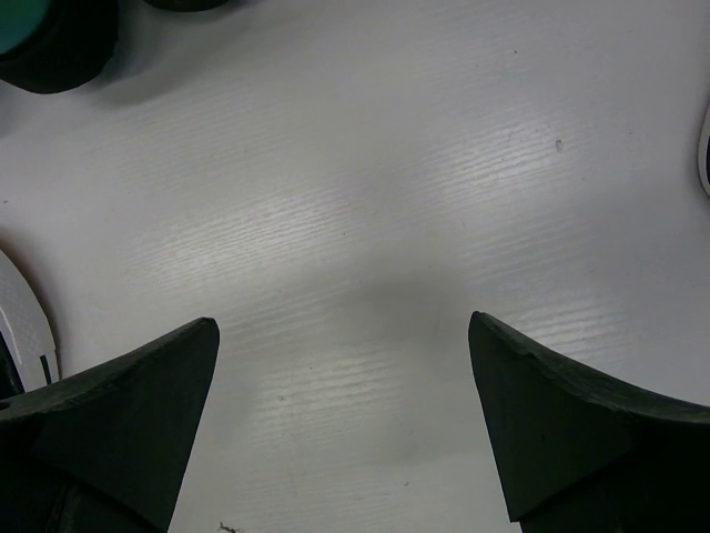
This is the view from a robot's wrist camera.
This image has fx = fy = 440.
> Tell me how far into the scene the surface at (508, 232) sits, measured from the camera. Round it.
approximately 0.23 m
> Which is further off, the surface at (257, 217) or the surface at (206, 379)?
the surface at (257, 217)
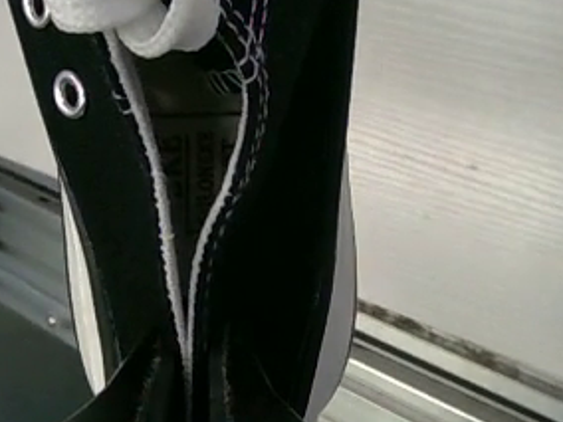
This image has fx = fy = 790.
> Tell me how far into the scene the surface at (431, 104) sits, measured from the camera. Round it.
approximately 0.35 m
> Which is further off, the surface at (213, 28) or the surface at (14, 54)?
the surface at (14, 54)
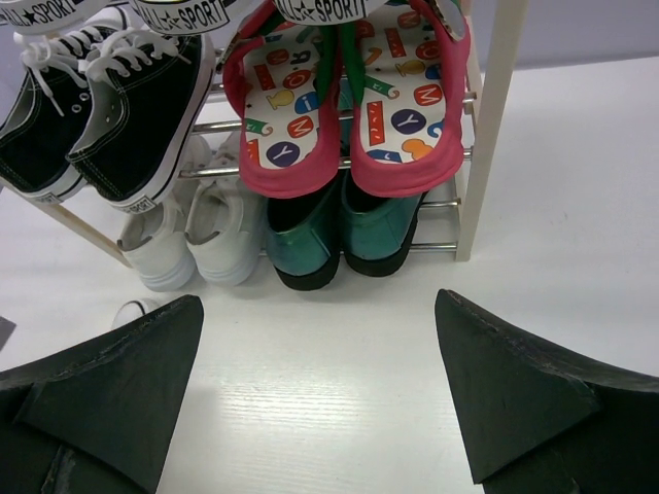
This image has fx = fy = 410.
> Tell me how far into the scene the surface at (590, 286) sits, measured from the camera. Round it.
approximately 0.44 m
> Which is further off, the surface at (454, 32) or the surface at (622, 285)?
the surface at (622, 285)
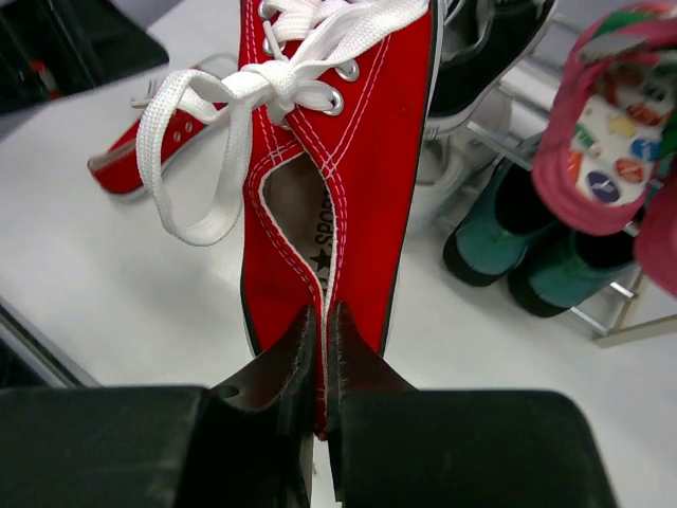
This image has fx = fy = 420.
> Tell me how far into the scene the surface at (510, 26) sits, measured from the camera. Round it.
approximately 0.33 m
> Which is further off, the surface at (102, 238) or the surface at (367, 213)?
the surface at (102, 238)
